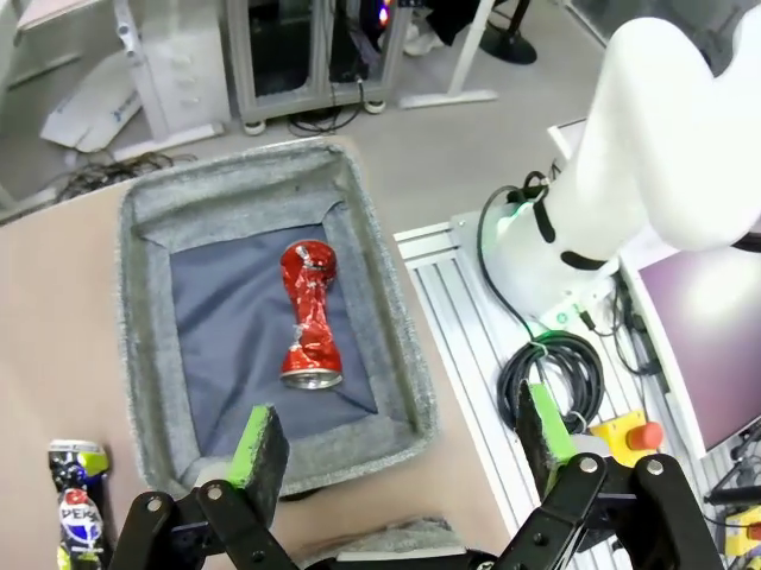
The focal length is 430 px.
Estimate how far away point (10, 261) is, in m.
0.372
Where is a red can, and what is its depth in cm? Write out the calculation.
Location: (309, 315)
Edge pixels: (311, 240), (311, 388)
Span in the image = 388 − 240 = 148 px
Physical span ≈ 13.3 cm
Distance from the camera = focal length × physical span ÷ span in the image = 430 × 13.3 ÷ 148 = 38.6 cm
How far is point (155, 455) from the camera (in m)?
0.282
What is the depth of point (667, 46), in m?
0.266
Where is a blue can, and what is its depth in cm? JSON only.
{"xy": [73, 523], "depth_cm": 25.3}
